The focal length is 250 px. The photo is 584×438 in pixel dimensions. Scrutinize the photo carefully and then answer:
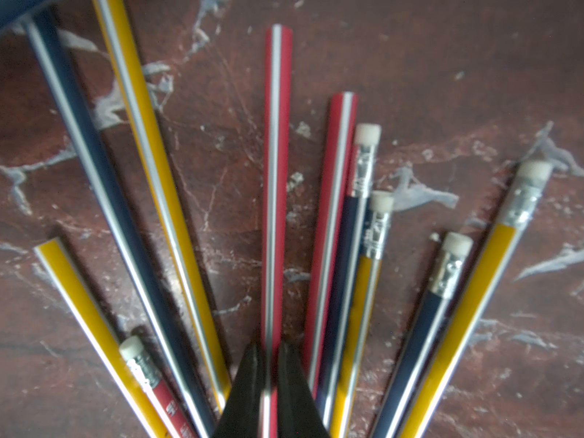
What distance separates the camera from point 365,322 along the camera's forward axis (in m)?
0.092

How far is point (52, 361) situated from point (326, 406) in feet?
0.365

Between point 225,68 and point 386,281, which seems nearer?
point 225,68

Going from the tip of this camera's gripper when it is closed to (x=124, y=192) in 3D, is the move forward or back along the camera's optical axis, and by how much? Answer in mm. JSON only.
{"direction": "back", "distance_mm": 20}

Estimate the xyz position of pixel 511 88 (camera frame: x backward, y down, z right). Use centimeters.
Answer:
(-7.9, -3.6, 6.4)

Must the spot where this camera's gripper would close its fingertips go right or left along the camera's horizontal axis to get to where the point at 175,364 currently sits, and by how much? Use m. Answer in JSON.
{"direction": "left", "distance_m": 0.034}

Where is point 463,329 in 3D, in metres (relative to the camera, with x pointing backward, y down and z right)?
(-0.094, 0.036, 0.060)

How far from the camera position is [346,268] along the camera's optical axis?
8.4cm

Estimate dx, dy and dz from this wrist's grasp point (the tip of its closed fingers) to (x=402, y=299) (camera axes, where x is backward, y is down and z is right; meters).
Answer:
(0.000, -0.022, 0.049)

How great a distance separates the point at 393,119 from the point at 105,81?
0.086 m

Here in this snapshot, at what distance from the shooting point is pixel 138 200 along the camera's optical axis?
7.7 cm

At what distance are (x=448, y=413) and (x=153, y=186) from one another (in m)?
0.145

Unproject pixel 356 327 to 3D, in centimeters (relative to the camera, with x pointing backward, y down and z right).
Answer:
(-9.2, 3.7, 2.3)

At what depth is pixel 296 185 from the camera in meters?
0.080

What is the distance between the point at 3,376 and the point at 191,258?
9.8 cm

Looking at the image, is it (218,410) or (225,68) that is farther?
(218,410)

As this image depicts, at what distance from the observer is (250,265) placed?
0.087m

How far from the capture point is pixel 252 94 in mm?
72

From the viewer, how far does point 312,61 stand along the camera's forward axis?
0.233 feet

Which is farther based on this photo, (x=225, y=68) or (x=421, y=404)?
(x=421, y=404)

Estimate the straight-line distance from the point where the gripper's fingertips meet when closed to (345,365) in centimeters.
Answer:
2.9

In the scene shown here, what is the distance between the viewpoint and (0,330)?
0.277 feet

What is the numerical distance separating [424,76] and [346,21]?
0.027 meters

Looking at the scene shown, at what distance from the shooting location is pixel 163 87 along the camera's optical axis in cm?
6.9

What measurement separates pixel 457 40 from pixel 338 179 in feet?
0.159
